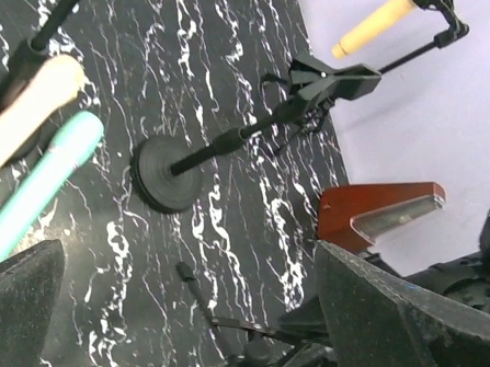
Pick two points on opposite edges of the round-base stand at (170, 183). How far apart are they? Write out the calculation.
Physical size ≈ 10.4 cm
Edge pixels: (148, 139), (183, 209)
Apparent size = sqrt((183 - 148)^2 + (209 - 139)^2) = 78 px
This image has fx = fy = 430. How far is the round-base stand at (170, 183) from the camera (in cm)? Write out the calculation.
Distance from the camera = focal length * physical size / apparent size = 430 * 10.4 / 78 = 57.3 cm
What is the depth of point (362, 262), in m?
0.120
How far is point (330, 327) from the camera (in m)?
0.135
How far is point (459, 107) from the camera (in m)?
0.759
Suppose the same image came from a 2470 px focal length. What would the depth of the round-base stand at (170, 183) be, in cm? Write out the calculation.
Distance from the camera = focal length * physical size / apparent size = 2470 * 10.4 / 78 = 329.3 cm
